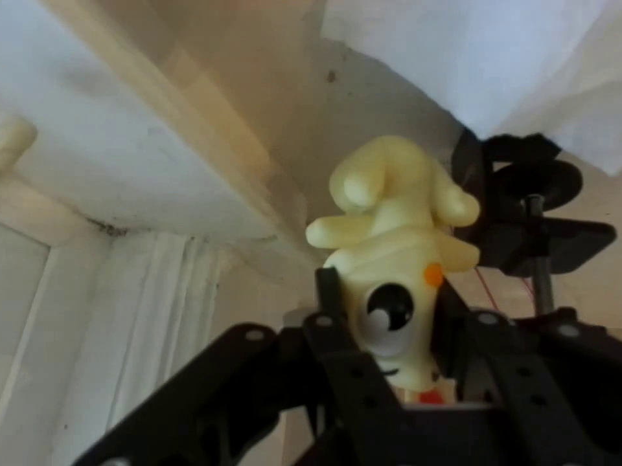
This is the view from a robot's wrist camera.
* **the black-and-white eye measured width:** 0.015 m
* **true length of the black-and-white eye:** 0.023 m
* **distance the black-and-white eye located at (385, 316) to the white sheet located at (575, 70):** 0.090 m
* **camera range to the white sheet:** 0.137 m
